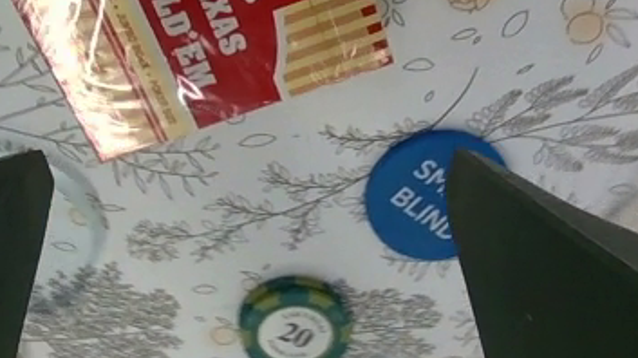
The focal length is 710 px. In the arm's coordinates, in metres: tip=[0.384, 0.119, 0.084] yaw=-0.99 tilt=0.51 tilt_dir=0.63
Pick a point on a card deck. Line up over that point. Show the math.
Card deck: at (197, 20)
Going straight down, the gripper lands at: (250, 84)
Error right in the picture ≈ -0.014 m
Error up in the picture ≈ 0.019 m
Picture right, in the arm's axes = (cos(yaw), sin(yaw)) = (cos(-0.99), sin(-0.99)) = (0.549, -0.836)
Picture up, in the arm's axes = (-sin(yaw), cos(yaw)) = (0.836, 0.549)
Move = error right · picture right + error up · picture up = -0.014 · (0.549, -0.836) + 0.019 · (0.836, 0.549) = (0.008, 0.022) m
Goal = tip + move = (0.384, 0.119) + (0.008, 0.022) = (0.392, 0.141) m
Distance to move = √(0.008² + 0.022²) = 0.023 m
Already lined up (within 0.02 m)? 0.023 ≥ 0.02, so no
